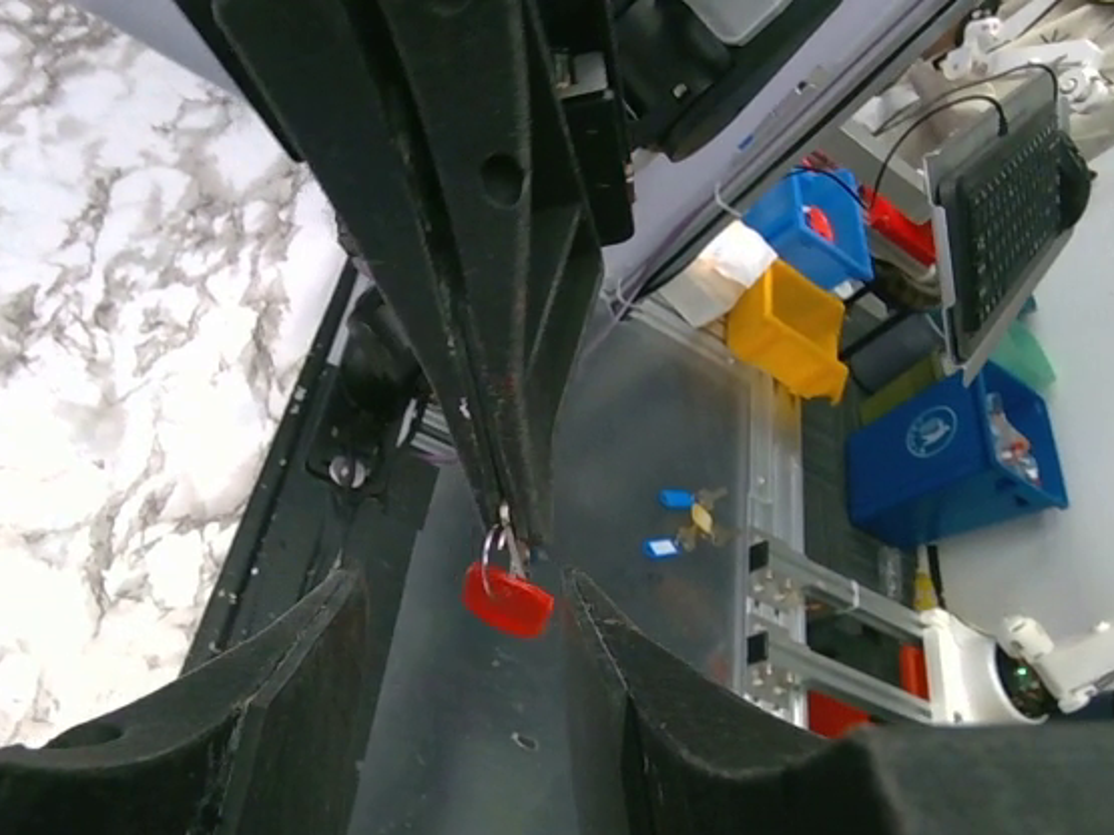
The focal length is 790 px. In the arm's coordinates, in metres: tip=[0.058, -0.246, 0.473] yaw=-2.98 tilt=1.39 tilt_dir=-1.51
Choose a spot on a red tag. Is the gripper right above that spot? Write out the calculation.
Red tag: pixel (500, 601)
Going straight down, the gripper lands at: (138, 810)
Offset right in the picture ≈ 0.026 m
Offset up in the picture ≈ 0.013 m
Picture right, in the arm's axes = (cos(yaw), sin(yaw)) = (cos(-2.98), sin(-2.98)) = (-0.987, -0.161)
Picture up, in the arm's axes = (-sin(yaw), cos(yaw)) = (0.161, -0.987)
Move = offset right * picture right + offset up * picture up = 0.026 * (-0.987, -0.161) + 0.013 * (0.161, -0.987) = (-0.024, -0.017) m
Target = tip + move = (0.058, -0.246) + (-0.024, -0.017) = (0.034, -0.263) m
Distance to move = sqrt((-0.024)^2 + (-0.017)^2) = 0.029 m
Lined up (within 0.02 m)? 0.029 >= 0.02, so no
